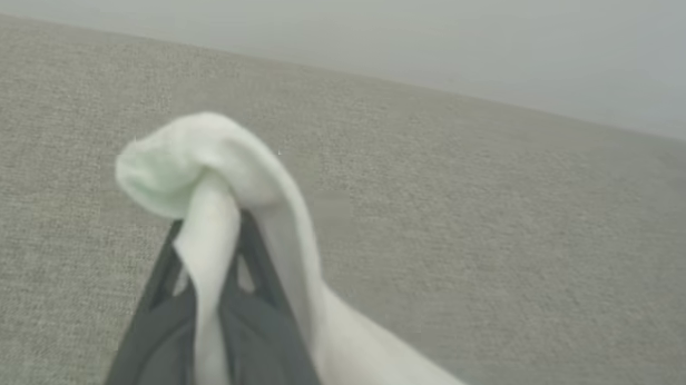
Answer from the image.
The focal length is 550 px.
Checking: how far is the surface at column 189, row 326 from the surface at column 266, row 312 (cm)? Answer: 1.1
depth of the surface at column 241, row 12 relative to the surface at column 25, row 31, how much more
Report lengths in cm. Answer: 20.5
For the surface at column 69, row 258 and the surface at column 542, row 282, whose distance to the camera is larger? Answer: surface at column 542, row 282
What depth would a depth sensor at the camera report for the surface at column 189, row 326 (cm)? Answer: 7.0
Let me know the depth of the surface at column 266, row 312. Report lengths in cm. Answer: 7.5
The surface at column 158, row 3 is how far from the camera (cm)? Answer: 47.1
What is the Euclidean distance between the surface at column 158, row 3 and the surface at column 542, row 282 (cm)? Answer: 39.6
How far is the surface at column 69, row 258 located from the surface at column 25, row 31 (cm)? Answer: 19.5
